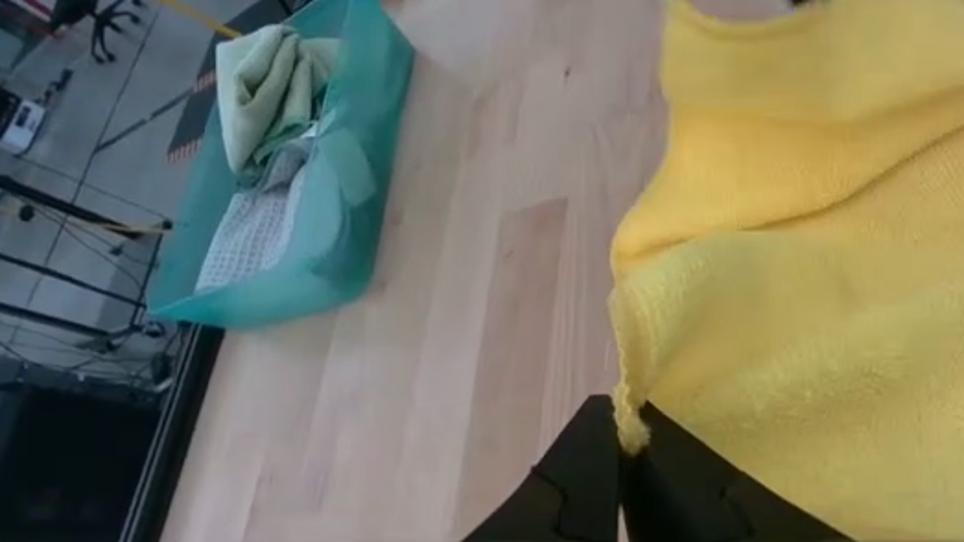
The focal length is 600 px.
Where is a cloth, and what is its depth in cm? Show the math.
Pixel: (273, 65)
Edges: (277, 26), (277, 144)
Apparent size = 144 - 26 = 118 px
True size ~ 8.6 cm
Depth = focal length * true size / apparent size = 600 * 8.6 / 118 = 43.7 cm
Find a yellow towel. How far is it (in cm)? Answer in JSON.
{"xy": [880, 246], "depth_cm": 19.4}
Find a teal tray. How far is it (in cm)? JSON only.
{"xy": [319, 277], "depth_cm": 39.1}
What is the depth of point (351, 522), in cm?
34.4
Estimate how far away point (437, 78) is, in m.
0.459
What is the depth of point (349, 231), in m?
0.412
